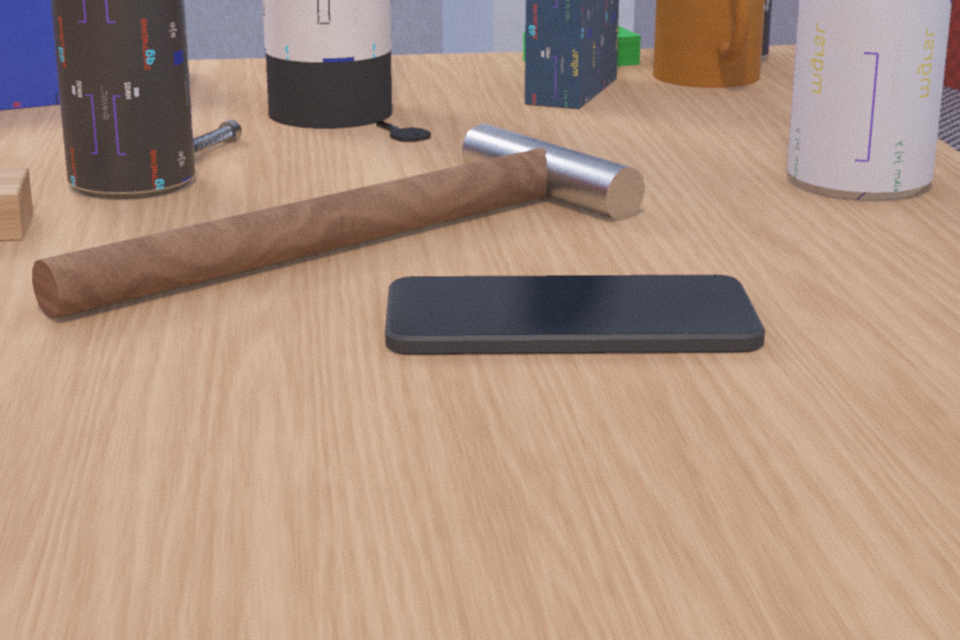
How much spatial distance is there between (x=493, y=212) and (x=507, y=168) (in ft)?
0.077

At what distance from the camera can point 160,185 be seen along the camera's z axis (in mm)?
833

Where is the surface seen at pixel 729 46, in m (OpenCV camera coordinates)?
(0.158, -0.173, 1.033)

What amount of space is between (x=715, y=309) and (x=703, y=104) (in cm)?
38.9

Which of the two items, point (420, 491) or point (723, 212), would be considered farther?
point (723, 212)

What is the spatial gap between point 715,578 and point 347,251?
1.067 ft

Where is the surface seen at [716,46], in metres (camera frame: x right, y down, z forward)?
(0.153, -0.177, 1.057)

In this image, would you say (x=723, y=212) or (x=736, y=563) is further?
(x=723, y=212)

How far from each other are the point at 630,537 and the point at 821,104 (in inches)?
15.22

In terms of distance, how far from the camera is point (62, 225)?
792 millimetres

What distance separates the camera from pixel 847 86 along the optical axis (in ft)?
2.657

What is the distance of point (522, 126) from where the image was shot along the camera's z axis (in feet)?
3.192

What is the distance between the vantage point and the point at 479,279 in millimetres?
696

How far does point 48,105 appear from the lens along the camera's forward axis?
101.9cm

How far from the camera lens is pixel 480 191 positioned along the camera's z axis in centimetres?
79.3

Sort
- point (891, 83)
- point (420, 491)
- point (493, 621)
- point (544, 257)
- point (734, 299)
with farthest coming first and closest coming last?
point (891, 83), point (544, 257), point (734, 299), point (420, 491), point (493, 621)

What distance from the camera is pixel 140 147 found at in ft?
2.693

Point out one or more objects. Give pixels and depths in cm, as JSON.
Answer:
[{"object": "bolt", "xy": [218, 135], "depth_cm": 92.1}, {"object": "hammer", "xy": [338, 220], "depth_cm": 74.2}]
